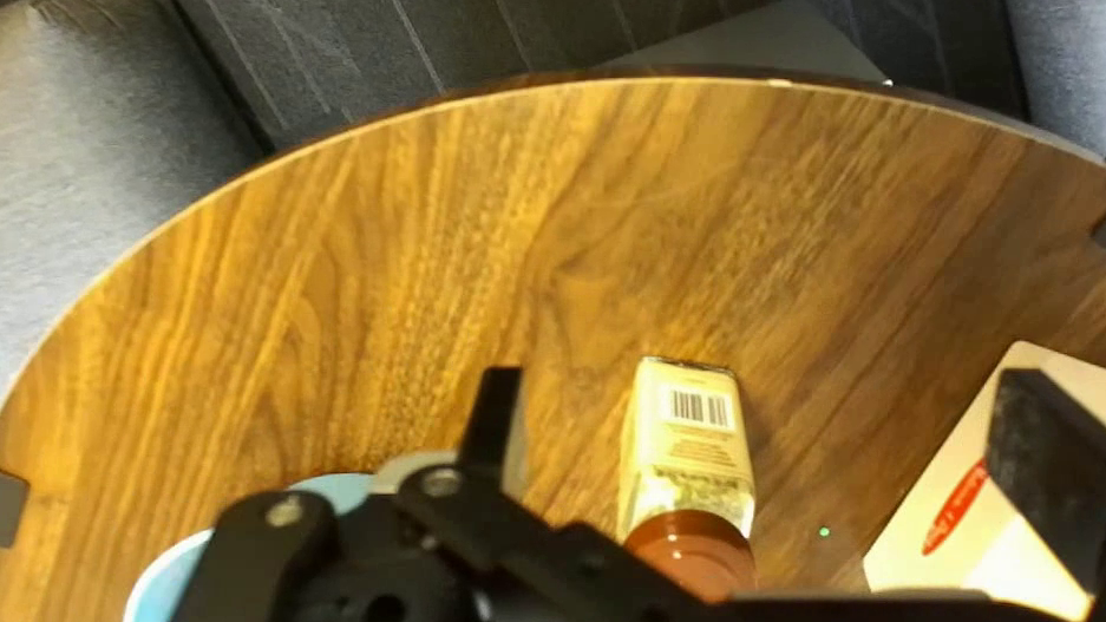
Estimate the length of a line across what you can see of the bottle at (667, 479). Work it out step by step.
Actual size: about 4.6 cm
Opposite edges: (620, 480), (752, 478)
Size in the image = sqrt((752 - 620)^2 + (480 - 478)^2) = 132 px
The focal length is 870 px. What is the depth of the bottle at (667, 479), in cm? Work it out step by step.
Distance = focal length * actual size / size in the image = 870 * 4.6 / 132 = 30.3 cm
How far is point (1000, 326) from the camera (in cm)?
34.9
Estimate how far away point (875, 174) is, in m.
0.322
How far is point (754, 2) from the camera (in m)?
1.311
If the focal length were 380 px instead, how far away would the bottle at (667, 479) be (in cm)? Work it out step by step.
Distance = focal length * actual size / size in the image = 380 * 4.6 / 132 = 13.2 cm
